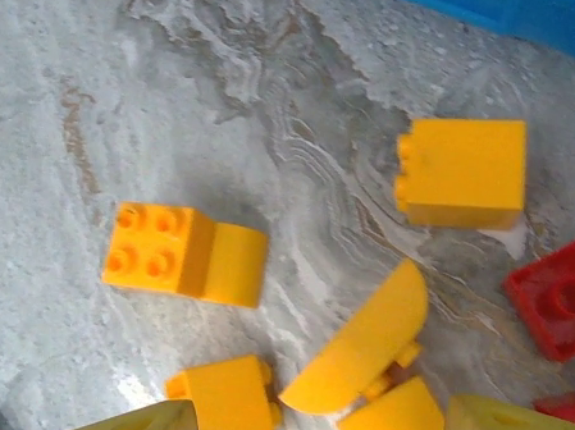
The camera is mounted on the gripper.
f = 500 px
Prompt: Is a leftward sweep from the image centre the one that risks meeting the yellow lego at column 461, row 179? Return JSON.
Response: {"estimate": "no"}

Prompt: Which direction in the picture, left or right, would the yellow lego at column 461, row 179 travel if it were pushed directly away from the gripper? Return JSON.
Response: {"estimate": "right"}

